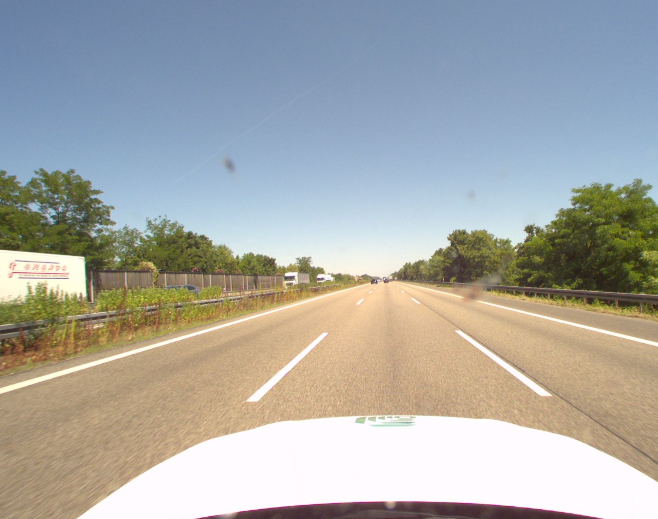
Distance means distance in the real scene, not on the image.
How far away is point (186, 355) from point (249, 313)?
414 inches

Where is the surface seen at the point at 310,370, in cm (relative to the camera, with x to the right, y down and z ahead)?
(-27, 185, 634)

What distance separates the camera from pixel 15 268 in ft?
75.4

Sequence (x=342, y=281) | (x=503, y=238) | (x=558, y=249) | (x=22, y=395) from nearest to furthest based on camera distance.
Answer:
(x=22, y=395) → (x=558, y=249) → (x=503, y=238) → (x=342, y=281)

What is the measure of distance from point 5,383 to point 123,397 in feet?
8.16

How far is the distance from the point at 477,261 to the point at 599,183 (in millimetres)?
28651

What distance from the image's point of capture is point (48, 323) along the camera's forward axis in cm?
1010

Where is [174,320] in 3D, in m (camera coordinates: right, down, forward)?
(-5.38, 2.18, 14.18)

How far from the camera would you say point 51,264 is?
25.2m

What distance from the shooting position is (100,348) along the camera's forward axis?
9600 mm

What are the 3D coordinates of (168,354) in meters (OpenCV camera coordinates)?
(-3.36, 2.05, 8.55)

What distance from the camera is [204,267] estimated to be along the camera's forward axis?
63580mm

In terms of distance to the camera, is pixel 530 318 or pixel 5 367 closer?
pixel 5 367

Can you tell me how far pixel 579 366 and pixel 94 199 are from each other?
43.5m

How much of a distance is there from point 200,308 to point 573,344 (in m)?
13.1

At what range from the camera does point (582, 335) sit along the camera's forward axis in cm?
841

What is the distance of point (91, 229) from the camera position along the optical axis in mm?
40066

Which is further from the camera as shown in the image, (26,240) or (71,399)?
(26,240)

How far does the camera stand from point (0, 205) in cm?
3791

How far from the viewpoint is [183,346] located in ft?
31.1

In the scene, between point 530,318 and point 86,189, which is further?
point 86,189

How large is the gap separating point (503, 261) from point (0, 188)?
4950cm

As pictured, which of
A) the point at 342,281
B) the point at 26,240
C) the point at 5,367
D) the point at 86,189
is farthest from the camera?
the point at 342,281
